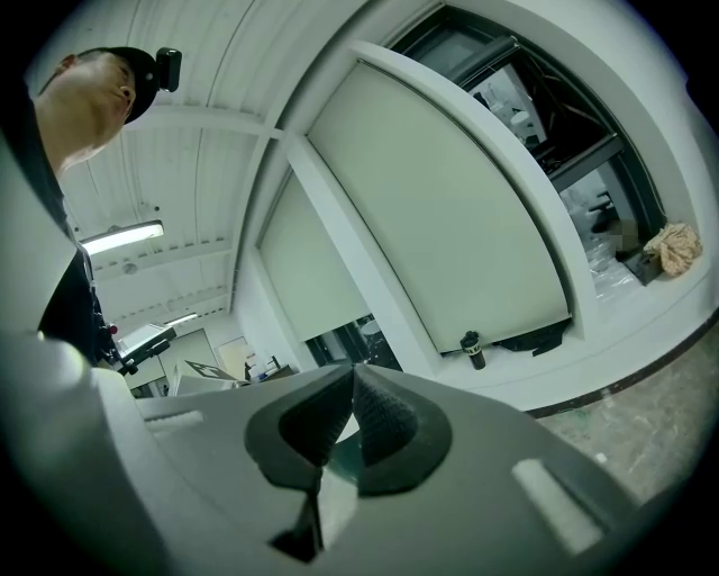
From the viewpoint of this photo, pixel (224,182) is 1.28 m away.
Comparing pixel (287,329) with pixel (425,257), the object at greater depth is pixel (287,329).
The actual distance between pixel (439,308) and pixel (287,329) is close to 1.77 m.
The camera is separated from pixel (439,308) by 0.83 m.
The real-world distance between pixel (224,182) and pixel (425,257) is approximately 1.99 m.
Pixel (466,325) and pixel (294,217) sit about 1.55 m from each other.
